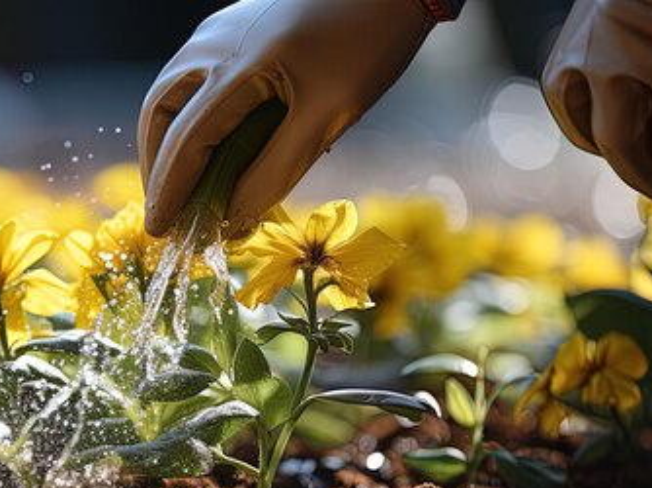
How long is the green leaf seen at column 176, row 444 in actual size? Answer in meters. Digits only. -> 0.083
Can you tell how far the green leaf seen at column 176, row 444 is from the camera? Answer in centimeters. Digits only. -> 101.5
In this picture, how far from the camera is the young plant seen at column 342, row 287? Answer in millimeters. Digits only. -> 1067
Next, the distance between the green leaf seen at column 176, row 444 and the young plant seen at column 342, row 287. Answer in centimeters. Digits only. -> 11.6
